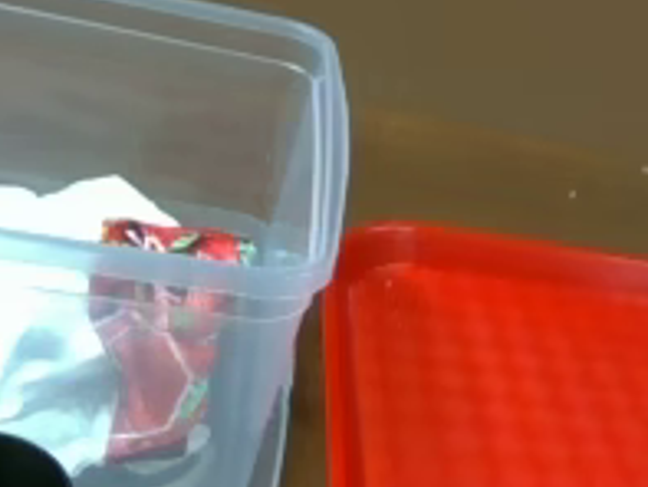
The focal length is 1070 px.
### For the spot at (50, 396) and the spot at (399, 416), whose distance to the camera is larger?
The spot at (399, 416)

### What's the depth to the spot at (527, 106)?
63cm

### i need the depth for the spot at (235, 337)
28cm

